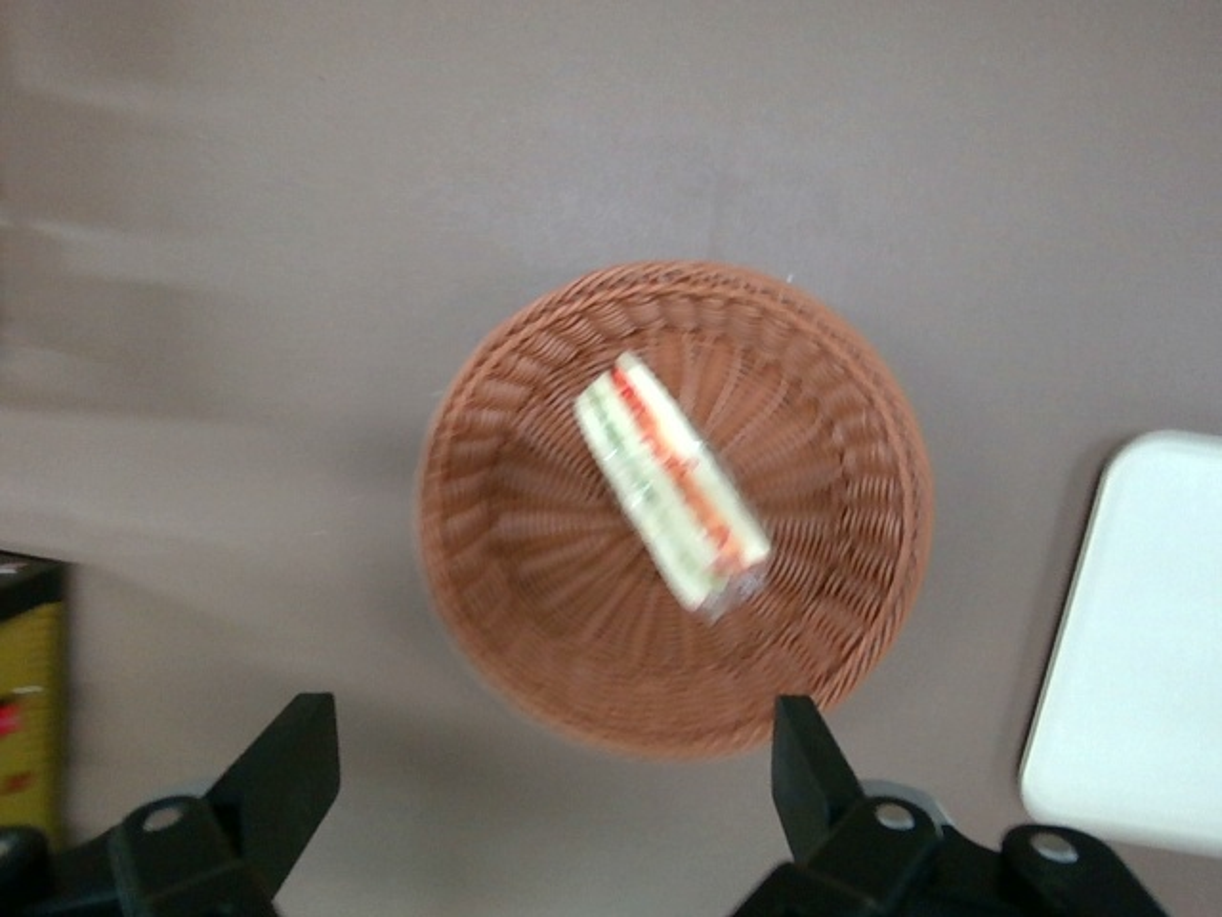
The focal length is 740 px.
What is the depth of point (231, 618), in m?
0.506
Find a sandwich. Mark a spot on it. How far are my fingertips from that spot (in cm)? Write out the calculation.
Where the fingertips would meet: pixel (561, 705), depth ≈ 16.3 cm
Sandwich: pixel (673, 488), depth ≈ 37.0 cm
Forward = object depth − fingertip depth = 37.0 − 16.3 = 20.7 cm
Right of the fingertips ≈ 4.0 cm
Down from the fingertips ≈ -4.3 cm
Straight-line distance = √(forward² + right² + down²) = √(20.7² + 4.0² + (-4.3)²) = 21.5 cm
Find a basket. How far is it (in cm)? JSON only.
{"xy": [514, 572], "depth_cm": 47.5}
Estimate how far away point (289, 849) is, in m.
0.128
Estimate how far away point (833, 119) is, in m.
0.427
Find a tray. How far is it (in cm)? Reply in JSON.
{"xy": [1146, 648], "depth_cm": 47.4}
